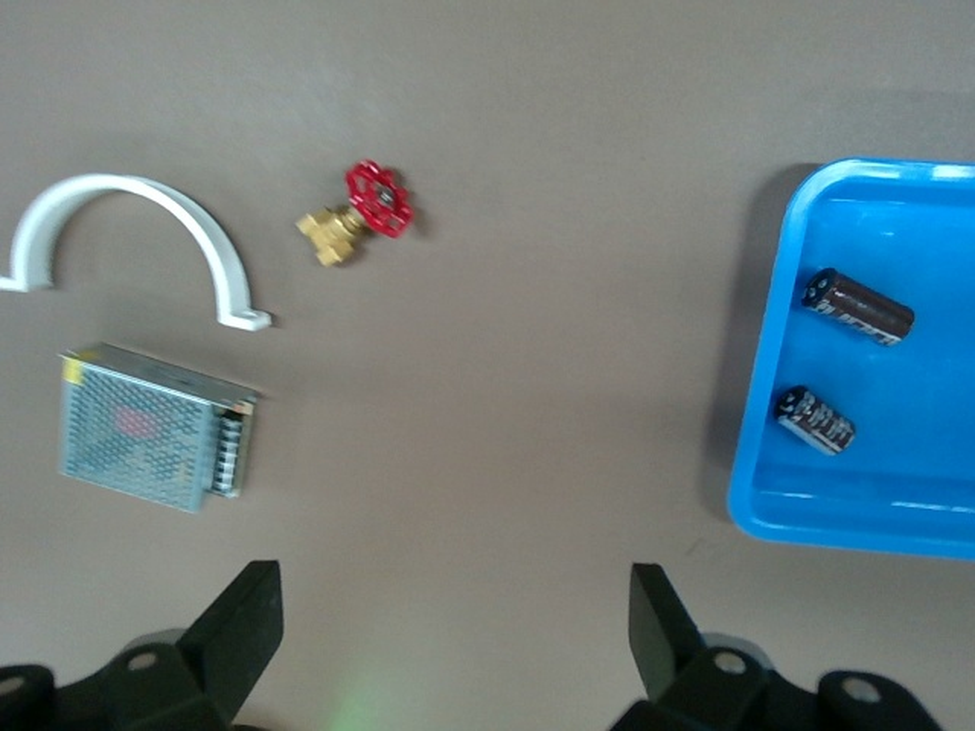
Euclidean distance to the white curved bracket from fingertips: 42.4 cm
end-effector offset to the dark cylindrical electrolytic capacitor near <834, 296>: 22.7 cm to the right, 9.2 cm up, 21.8 cm forward
